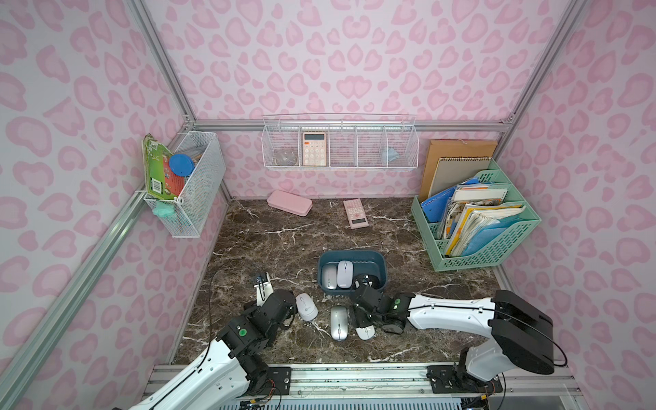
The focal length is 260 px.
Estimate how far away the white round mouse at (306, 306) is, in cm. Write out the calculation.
Endpoints: (302, 292), (311, 320)
True size ≈ 10.0 cm
Size in pixels = √((311 − 302)² + (320 − 292)²) = 29 px
Depth = focal length × true size / size in pixels = 260 × 10.0 / 29 = 89.7 cm
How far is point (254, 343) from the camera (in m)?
0.529
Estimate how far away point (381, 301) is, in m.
0.652
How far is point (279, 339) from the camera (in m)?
0.825
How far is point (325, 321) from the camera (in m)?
0.862
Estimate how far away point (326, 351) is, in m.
0.803
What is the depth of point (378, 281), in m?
0.931
